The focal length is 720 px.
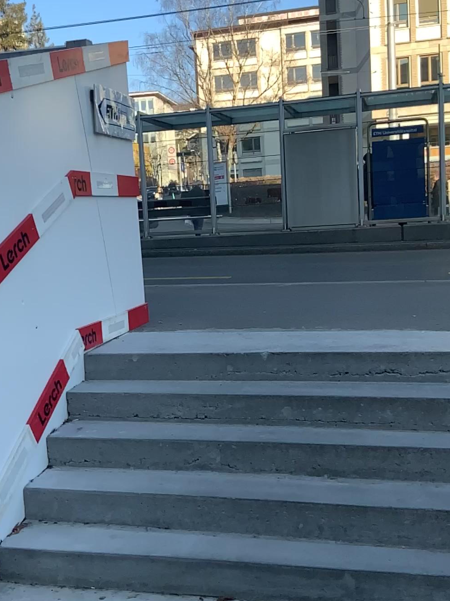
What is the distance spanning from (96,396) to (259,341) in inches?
39.4

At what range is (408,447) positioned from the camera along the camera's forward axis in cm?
344

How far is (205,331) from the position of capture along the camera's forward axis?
460cm

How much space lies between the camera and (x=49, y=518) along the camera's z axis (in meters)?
3.47

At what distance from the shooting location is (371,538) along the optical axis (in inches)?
125

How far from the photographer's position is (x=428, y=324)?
4323 millimetres

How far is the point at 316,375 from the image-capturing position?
4.00 meters

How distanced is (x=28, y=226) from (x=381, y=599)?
8.14 ft

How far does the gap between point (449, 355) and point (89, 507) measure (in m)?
2.04

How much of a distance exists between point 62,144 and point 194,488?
219 cm

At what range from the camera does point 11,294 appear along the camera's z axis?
3.63 m

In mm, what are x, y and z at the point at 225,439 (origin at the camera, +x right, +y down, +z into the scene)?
(2, 704, 3658)

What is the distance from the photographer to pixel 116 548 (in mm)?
3239

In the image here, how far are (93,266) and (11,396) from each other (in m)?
1.39

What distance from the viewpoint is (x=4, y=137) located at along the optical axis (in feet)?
11.7

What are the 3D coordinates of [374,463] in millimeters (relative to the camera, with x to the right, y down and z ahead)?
(711, 776, 3465)

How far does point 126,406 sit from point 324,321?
1.43 metres

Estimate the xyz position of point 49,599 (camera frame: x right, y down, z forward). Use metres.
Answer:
(-0.75, 1.28, 3.11)
